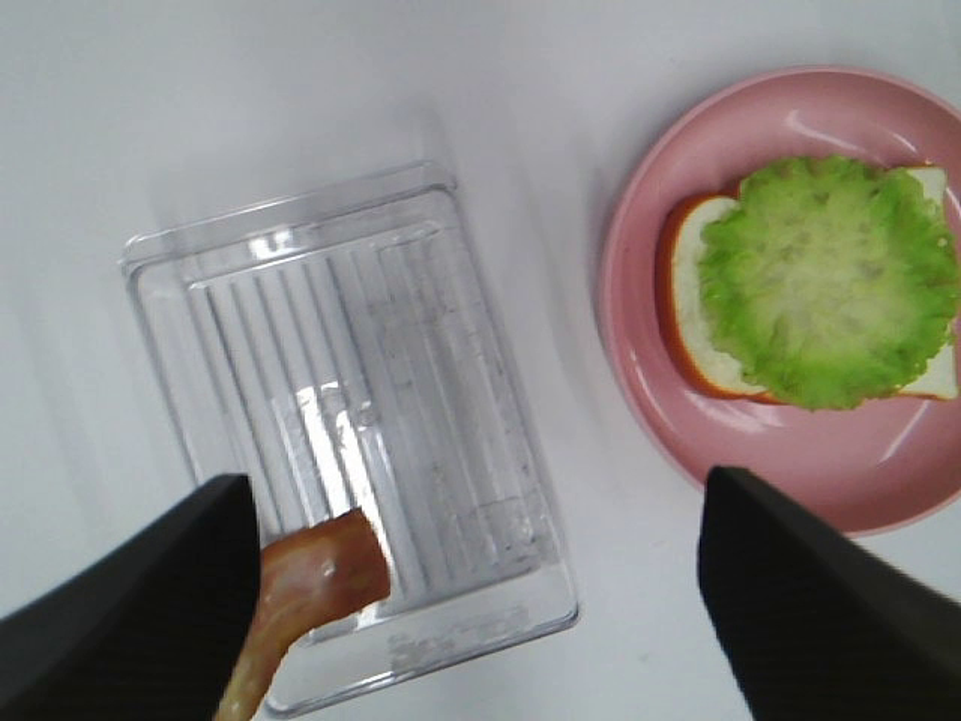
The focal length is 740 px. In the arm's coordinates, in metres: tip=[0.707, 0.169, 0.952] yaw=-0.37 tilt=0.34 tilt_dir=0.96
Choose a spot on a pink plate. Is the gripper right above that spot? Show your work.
Pink plate: at (876, 466)
Going straight down, the gripper lands at: (426, 381)
Gap right in the image: about 0.213 m
Gap up in the image: about -0.038 m
Image right, in the arm's axes = (cos(yaw), sin(yaw)) = (cos(-0.37), sin(-0.37)) = (0.932, -0.362)
Image up, in the arm's axes = (-sin(yaw), cos(yaw)) = (0.362, 0.932)
Move = gap right * image right + gap up * image up = 0.213 * (0.932, -0.362) + (-0.038) * (0.362, 0.932) = (0.185, -0.113) m
Target = tip + move = (0.707, 0.169) + (0.185, -0.113) = (0.892, 0.056) m
Distance to move = sqrt(0.185^2 + (-0.113)^2) = 0.217 m
Lined up (within 0.02 m)? 0.217 >= 0.02, so no
